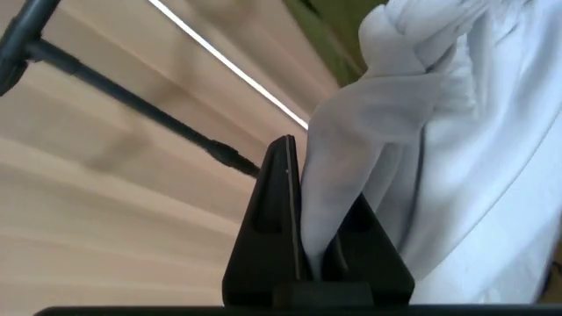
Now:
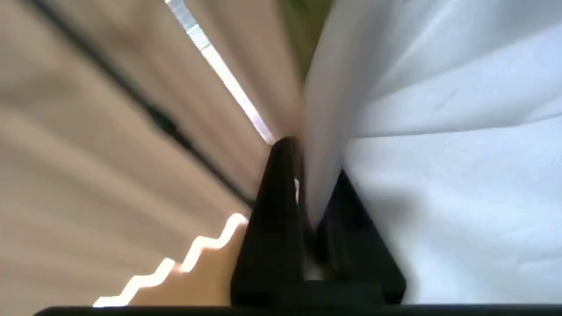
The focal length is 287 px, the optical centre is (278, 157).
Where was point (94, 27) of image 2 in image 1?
[149, 89]
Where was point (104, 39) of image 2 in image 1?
[159, 96]
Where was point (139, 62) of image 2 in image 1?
[189, 106]
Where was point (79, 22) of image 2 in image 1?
[137, 88]
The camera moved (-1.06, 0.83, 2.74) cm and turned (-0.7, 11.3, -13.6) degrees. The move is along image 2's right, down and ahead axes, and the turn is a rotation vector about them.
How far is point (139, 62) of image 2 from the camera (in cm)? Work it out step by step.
Same point in image 1: (189, 106)
Lens distortion: small
With the camera's turn undone = (189, 106) rotated by (0.7, -11.3, 13.6) degrees = (139, 70)
Shift in y = 70 − 62 = 8 px, too small to triangulate
Depth by eye ≈ 57.2 cm
